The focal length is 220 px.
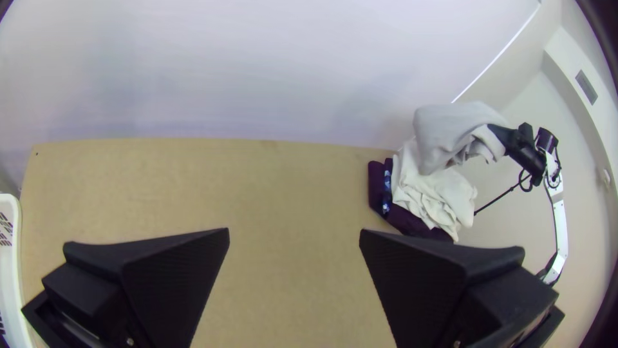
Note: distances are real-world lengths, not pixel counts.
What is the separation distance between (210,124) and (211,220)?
316 millimetres

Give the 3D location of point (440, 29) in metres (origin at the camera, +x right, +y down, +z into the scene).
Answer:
(0.467, -0.472, 0.467)

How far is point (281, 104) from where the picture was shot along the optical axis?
0.60 meters

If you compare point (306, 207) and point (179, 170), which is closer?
point (179, 170)

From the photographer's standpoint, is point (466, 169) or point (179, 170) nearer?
point (179, 170)

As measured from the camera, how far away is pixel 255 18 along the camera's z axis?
359 mm

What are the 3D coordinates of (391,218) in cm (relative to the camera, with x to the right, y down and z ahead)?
(25.6, 10.4, 53.3)

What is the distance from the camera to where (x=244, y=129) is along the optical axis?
63.9cm

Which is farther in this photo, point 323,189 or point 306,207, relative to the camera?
point 323,189

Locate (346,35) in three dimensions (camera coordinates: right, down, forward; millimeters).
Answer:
(129, -351, 456)

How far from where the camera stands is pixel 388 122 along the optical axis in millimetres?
860

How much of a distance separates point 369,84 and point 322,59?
0.21 metres

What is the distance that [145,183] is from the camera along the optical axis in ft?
1.10

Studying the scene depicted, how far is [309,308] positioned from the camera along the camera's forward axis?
0.36 m

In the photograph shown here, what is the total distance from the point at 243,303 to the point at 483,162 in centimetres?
167.6

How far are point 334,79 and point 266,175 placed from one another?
1.113ft

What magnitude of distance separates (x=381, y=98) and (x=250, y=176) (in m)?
0.55

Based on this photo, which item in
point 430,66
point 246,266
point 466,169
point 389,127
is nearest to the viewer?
point 246,266

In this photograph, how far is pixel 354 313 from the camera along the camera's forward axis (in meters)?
0.39

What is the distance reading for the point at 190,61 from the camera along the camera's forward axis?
392 millimetres

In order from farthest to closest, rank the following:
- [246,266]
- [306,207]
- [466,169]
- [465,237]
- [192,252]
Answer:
[466,169] → [465,237] → [306,207] → [246,266] → [192,252]

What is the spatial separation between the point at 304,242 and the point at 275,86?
38.8 cm

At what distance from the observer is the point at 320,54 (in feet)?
1.61
